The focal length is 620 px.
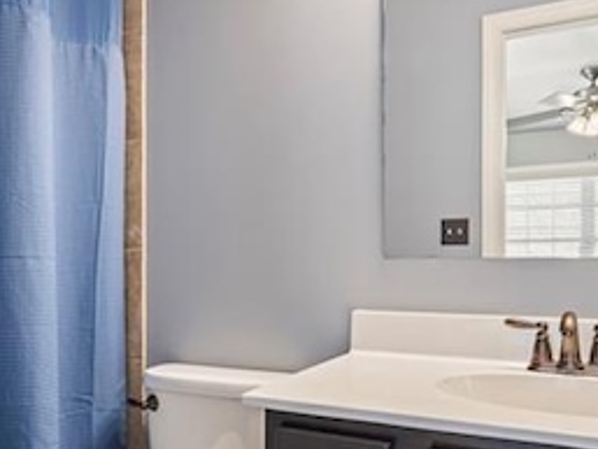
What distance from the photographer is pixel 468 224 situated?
1.52 metres

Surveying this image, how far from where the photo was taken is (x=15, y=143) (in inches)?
57.6

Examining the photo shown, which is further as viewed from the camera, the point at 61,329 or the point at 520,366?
the point at 61,329

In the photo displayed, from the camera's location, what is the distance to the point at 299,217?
1.69 m

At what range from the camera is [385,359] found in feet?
4.80

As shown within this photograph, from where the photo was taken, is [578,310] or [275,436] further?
[578,310]

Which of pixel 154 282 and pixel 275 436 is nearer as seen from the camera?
pixel 275 436

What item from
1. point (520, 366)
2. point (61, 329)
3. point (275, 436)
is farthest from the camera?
point (61, 329)

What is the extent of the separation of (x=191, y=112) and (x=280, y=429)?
42.4 inches

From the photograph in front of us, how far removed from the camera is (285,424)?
105cm

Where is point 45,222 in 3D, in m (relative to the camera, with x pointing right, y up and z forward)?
(-0.63, 0.00, 1.49)

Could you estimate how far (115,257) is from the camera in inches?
70.2

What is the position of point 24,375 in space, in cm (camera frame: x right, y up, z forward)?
(-67, -37, 144)

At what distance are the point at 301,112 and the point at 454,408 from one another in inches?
37.4

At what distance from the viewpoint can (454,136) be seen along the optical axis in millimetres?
1547

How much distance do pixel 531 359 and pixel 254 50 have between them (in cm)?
107

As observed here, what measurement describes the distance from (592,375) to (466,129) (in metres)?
0.62

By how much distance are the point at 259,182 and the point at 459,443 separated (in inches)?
38.5

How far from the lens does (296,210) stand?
1.69 metres

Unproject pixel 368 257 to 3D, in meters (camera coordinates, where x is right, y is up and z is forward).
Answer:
(0.17, -0.09, 1.61)

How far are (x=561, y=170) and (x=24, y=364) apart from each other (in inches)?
52.2

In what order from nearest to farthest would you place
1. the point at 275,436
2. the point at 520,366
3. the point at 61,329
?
the point at 275,436 → the point at 520,366 → the point at 61,329

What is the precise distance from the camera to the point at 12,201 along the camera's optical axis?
1450 millimetres
